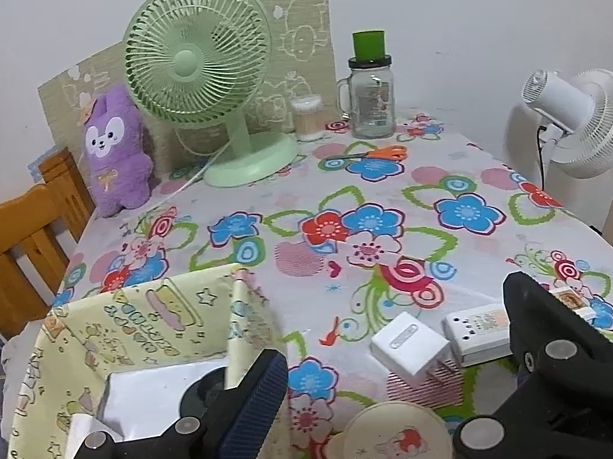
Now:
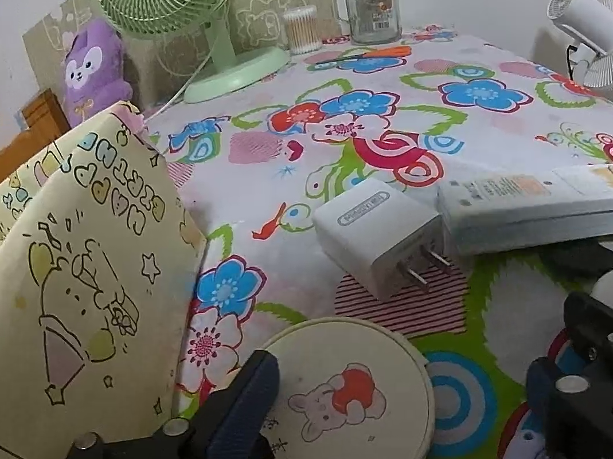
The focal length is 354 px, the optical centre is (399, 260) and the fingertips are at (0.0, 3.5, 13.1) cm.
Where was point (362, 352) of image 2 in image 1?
[412, 420]
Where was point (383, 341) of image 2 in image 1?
[423, 414]
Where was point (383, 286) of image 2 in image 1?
[416, 381]
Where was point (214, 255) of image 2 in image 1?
[293, 355]
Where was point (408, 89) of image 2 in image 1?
[410, 205]
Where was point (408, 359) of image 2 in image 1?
[437, 422]
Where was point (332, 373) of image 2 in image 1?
[397, 432]
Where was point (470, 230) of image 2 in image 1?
[469, 355]
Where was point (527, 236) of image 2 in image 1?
[499, 353]
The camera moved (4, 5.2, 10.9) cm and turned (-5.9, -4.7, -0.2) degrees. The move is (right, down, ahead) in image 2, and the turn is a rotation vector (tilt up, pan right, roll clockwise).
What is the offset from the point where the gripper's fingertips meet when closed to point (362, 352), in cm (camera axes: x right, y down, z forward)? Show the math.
In image 1: (412, 420)
Lens distortion: small
With the camera's turn undone = (412, 420) rotated by (5.9, 4.7, 0.2) degrees = (440, 379)
Disparity in x = 440 − 362 = 78 px
Pixels from centre = 440 − 399 = 41 px
Depth = (focal length × move right − pixels from centre × move ahead) / disparity = (354 × 4 − 41 × 10.9) / 78 = (1416 − 446.9) / 78 = 969.1 / 78 = 12.4 cm
Right of the camera = (x − centre x) × depth / focal length = (362 − 399) × 12.4 / 354 = -1.3 cm
Down from the camera = (y − centre y) × depth / focal length = (352 − 260) × 12.4 / 354 = 3.2 cm
From the fingertips = (right, down, depth) − fingertips = (-1.3, 3.2, 12.4) − (0.0, 3.5, 13.1) = (-1.3, -0.3, -0.7) cm
Between the fingers? yes
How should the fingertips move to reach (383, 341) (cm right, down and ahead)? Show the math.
In image 1: (423, 414)
Lens distortion: small
With the camera's turn undone = (423, 414) rotated by (5.9, 4.7, 0.2) degrees = (450, 374)
Disparity in x = 450 − 383 = 67 px
Pixels from centre = 450 − 399 = 51 px
Depth = (focal length × move right − pixels from centre × move ahead) / disparity = (354 × 4 − 51 × 10.9) / 67 = (1416 − 555.9) / 67 = 860.1 / 67 = 12.8 cm
Right of the camera = (x − centre x) × depth / focal length = (383 − 399) × 12.8 / 354 = -0.6 cm
Down from the camera = (y − centre y) × depth / focal length = (341 − 260) × 12.8 / 354 = 2.9 cm
From the fingertips = (right, down, depth) − fingertips = (-0.6, 2.9, 12.8) − (0.0, 3.5, 13.1) = (-0.6, -0.6, -0.3) cm
Between the fingers? yes
